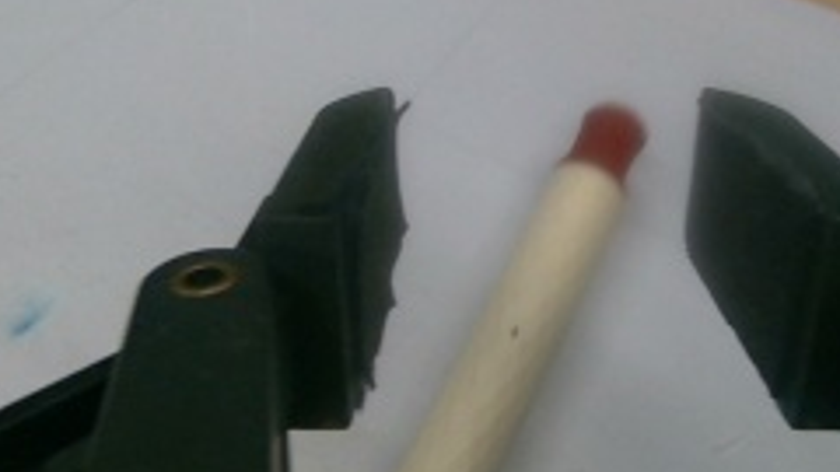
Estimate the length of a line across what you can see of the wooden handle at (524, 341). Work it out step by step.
True size ≈ 2.0 cm
Opposite edges: (480, 319), (552, 356)
Apparent size = √((552 − 480)² + (356 − 319)²) = 81 px
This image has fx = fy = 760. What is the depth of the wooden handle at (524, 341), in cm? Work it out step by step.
Depth = focal length × true size ÷ apparent size = 760 × 2.0 ÷ 81 = 18.8 cm
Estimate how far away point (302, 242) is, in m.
0.072
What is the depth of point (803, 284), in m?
0.076
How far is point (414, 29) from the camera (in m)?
0.297
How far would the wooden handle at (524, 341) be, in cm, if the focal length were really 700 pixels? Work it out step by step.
Depth = focal length × true size ÷ apparent size = 700 × 2.0 ÷ 81 = 17.3 cm
